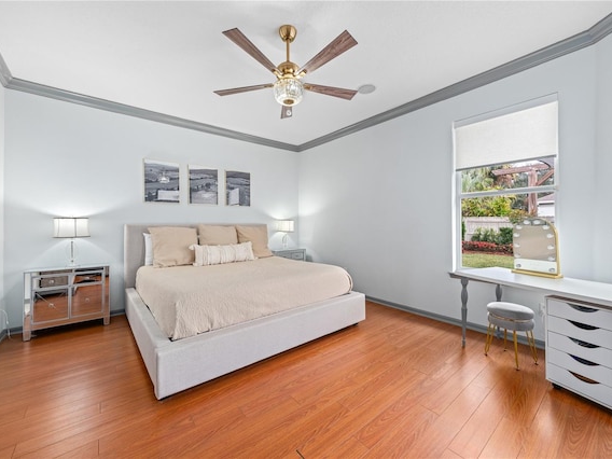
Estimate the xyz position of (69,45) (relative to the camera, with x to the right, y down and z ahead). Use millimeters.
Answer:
(-2070, -1606, 2305)

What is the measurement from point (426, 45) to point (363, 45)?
555mm

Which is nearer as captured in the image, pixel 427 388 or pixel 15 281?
pixel 427 388

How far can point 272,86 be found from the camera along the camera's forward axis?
2.20 meters

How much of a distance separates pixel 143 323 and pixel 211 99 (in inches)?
106

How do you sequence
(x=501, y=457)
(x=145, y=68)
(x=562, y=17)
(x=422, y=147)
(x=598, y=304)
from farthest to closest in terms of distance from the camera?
(x=422, y=147) > (x=145, y=68) > (x=562, y=17) > (x=598, y=304) > (x=501, y=457)

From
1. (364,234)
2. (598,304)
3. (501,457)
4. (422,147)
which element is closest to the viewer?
(501,457)

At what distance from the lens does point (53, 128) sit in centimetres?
309

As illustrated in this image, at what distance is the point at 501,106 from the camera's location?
2716mm

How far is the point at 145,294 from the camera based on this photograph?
8.69 feet

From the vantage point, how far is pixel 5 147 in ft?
9.31

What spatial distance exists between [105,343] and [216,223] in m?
2.17

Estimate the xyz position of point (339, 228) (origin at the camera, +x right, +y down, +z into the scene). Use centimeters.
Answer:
(59, -1, 457)

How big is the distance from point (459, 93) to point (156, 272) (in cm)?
402

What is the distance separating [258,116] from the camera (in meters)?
3.90

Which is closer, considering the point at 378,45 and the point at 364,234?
the point at 378,45

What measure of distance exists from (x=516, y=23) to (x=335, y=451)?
326cm

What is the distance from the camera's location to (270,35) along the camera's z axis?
7.11 feet

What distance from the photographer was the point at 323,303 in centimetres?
279

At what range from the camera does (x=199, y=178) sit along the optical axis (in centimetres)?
419

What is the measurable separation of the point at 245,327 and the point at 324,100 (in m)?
2.86

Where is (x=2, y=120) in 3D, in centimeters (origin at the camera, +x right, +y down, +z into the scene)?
(-321, -115, 278)
